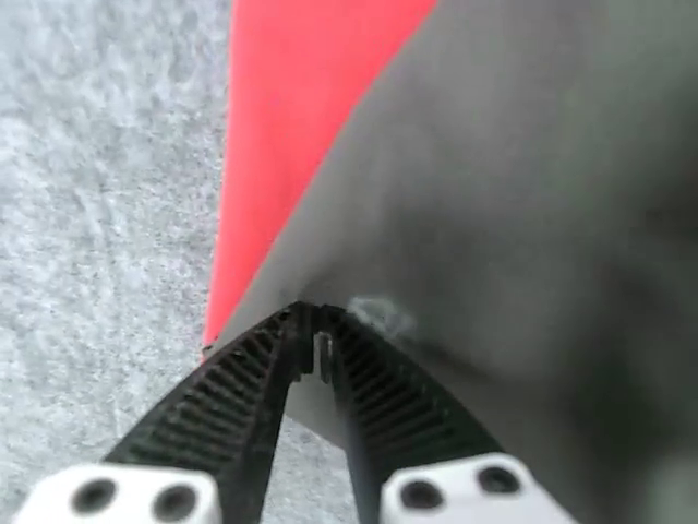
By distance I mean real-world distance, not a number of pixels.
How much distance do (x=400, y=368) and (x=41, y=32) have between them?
115mm

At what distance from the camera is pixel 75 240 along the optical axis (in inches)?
5.83

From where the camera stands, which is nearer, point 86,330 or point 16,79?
point 16,79

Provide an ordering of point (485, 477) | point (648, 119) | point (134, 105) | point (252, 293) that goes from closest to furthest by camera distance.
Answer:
point (485, 477) < point (648, 119) < point (134, 105) < point (252, 293)

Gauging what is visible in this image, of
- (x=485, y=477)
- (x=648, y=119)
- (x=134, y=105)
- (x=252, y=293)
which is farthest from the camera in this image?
(x=252, y=293)

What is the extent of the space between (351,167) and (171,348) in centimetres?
9.1

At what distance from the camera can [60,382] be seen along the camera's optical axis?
7.13 inches

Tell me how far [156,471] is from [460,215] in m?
0.088

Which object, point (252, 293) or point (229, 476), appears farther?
point (252, 293)

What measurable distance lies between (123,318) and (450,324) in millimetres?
104

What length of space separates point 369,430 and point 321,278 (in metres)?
0.055

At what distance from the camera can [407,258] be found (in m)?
0.133

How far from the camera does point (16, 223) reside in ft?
0.482

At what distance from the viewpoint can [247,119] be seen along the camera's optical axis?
4.83 inches

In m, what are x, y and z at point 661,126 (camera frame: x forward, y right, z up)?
(0.105, 0.067, 0.028)

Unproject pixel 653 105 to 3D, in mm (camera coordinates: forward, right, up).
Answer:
(104, 65, 32)

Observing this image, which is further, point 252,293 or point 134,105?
point 252,293

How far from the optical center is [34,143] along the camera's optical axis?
0.436 feet

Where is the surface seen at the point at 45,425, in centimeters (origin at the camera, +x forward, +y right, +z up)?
(19.5, -11.7, -6.6)

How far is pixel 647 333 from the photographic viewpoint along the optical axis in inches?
5.09

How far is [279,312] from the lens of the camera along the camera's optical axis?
129 millimetres

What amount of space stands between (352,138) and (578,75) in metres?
0.050

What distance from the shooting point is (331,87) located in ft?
0.381
